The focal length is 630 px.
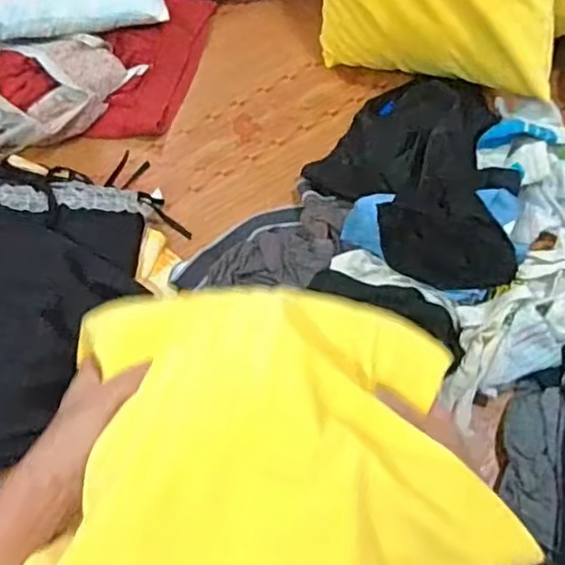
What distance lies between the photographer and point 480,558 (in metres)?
0.422

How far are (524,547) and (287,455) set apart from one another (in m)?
0.162

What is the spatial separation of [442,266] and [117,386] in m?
0.411

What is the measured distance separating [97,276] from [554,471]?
53.2 cm

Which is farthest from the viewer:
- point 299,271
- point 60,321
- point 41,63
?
point 41,63

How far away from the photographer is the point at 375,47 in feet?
2.975

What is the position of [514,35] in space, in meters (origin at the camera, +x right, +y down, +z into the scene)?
(0.290, -0.317, 0.810)

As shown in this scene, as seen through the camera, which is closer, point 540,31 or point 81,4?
point 540,31

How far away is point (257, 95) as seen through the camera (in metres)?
0.955

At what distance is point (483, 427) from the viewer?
0.742 m

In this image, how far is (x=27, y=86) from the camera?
89.0cm

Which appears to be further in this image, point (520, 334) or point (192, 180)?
point (192, 180)

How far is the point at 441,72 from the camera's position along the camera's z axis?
0.887 meters

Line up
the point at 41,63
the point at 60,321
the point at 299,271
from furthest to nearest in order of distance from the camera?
the point at 41,63
the point at 299,271
the point at 60,321

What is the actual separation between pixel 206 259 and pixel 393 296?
0.230 m

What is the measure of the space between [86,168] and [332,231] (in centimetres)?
35.7

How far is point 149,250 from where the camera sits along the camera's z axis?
789 mm

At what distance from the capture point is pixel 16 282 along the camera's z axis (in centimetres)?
69.2

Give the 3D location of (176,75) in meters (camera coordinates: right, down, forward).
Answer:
(-0.168, -0.326, 0.947)

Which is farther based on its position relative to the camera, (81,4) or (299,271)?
(81,4)

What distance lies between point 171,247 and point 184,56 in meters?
0.350

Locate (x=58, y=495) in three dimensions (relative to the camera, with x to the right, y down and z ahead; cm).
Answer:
(-16.6, 15.3, 46.3)

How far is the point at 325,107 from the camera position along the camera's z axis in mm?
951
